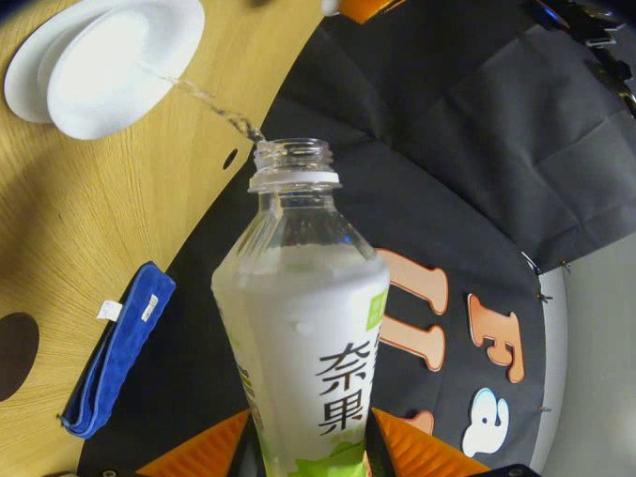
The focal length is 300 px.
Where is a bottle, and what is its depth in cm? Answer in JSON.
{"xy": [301, 279], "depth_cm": 7.1}
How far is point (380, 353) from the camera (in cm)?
60.9
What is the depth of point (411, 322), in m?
0.677
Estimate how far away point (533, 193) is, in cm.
86.8
